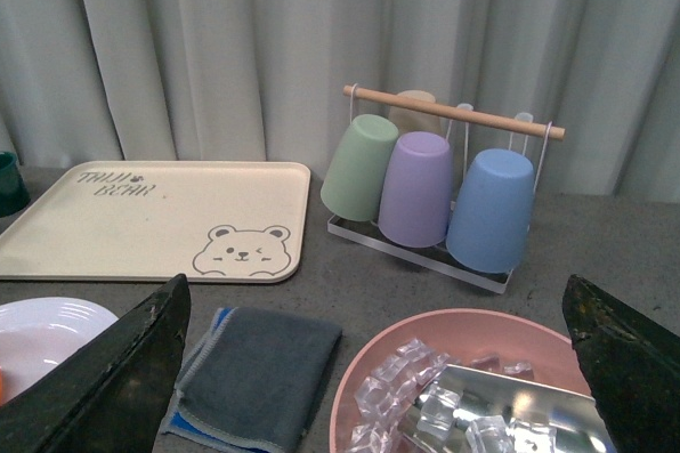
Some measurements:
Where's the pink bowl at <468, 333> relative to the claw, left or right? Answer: Right.
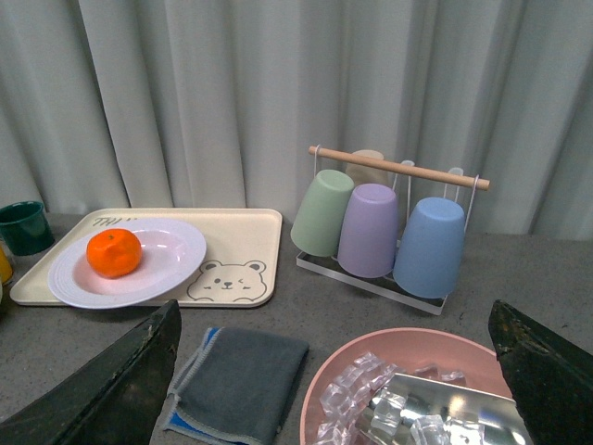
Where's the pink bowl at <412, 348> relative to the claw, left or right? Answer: Right.
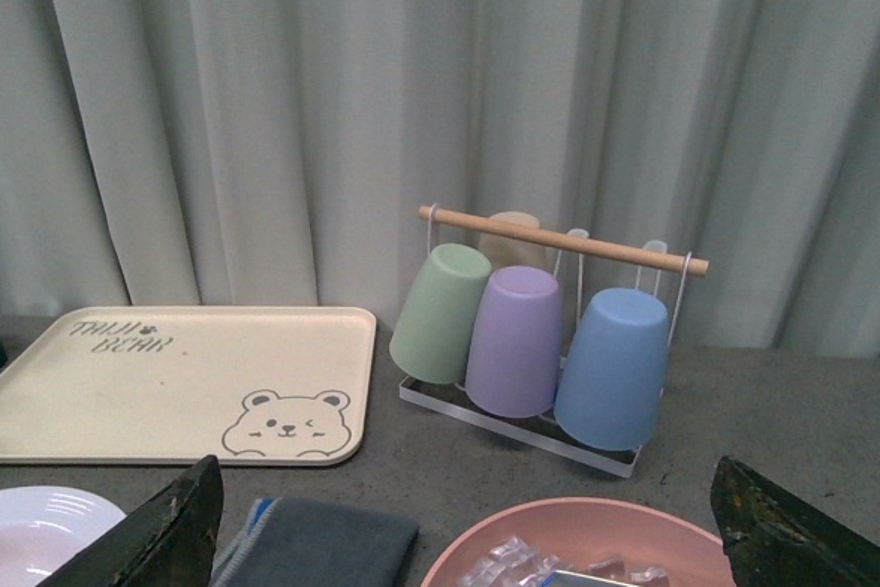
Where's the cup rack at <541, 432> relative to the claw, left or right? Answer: Right.
